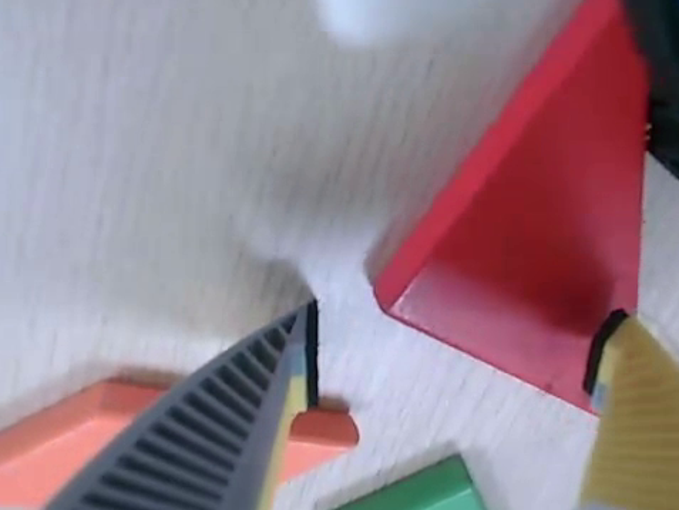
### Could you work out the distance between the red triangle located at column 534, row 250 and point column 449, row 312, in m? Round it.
Approximately 0.02 m.

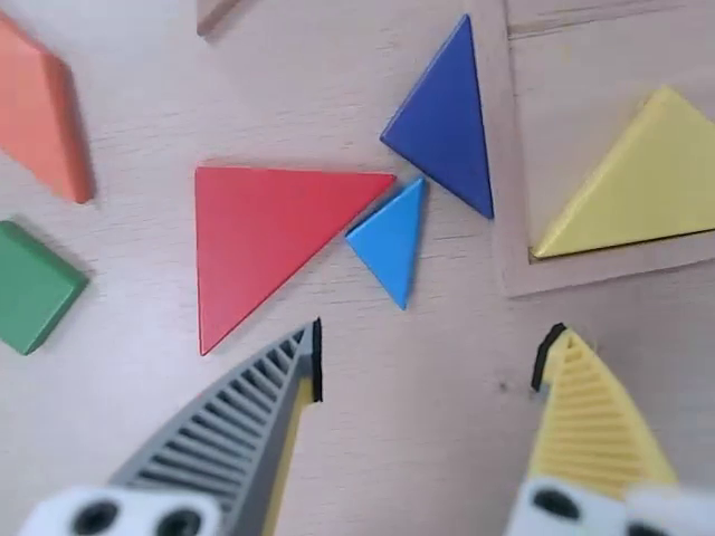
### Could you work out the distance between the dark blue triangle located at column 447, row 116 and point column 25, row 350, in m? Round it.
Approximately 0.17 m.

